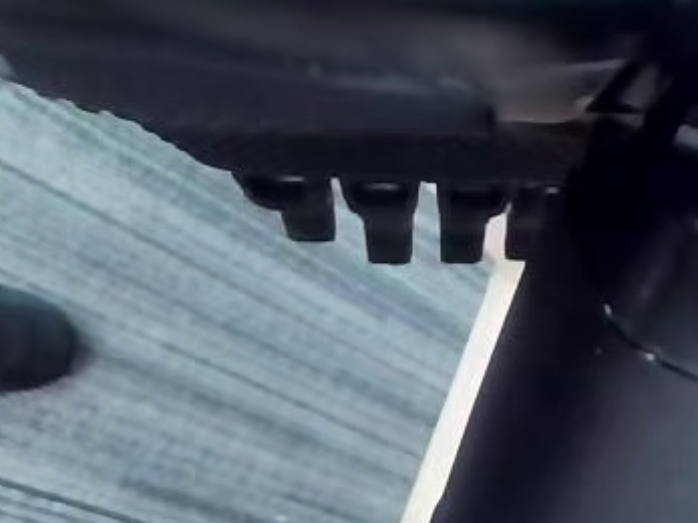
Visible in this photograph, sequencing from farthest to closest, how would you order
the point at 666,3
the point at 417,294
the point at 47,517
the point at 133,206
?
the point at 417,294 → the point at 133,206 → the point at 47,517 → the point at 666,3

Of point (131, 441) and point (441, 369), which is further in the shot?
point (441, 369)

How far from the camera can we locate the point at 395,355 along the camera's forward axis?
558 millimetres

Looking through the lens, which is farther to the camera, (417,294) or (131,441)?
(417,294)

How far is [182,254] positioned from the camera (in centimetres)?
50.7

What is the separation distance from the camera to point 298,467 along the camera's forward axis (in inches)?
19.69

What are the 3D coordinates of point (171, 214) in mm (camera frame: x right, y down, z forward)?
(-131, -33, 512)

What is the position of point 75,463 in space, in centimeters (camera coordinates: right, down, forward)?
(-18.6, 14.2, 44.8)

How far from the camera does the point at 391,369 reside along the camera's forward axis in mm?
553

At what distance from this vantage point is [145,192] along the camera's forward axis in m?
0.509

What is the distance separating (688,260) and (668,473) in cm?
1.6

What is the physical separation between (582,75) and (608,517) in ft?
0.115

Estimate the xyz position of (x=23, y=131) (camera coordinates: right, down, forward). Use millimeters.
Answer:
(-216, -84, 488)

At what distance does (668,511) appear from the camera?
0.041 metres

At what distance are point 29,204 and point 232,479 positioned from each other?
238 millimetres

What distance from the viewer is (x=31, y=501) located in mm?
434

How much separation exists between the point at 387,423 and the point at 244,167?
478mm

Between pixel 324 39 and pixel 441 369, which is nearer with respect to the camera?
pixel 324 39

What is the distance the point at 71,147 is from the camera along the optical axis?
496mm

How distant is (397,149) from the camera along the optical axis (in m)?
0.081

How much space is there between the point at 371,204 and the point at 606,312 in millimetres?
92

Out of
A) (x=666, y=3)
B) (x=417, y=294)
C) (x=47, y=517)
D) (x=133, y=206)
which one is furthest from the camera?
(x=417, y=294)

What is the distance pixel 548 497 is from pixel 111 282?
0.476 m
